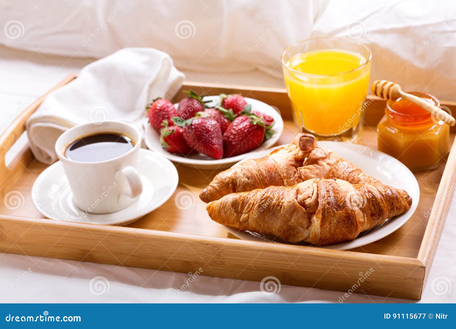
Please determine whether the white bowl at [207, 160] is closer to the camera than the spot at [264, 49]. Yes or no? yes
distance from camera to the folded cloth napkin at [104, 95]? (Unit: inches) 29.5 in
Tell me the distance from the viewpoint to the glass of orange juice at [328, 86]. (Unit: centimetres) 64.9 cm
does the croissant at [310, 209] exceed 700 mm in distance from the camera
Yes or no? no
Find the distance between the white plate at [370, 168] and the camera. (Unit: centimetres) 61.7 cm
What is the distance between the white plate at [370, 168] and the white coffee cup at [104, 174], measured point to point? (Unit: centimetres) 22.3 cm
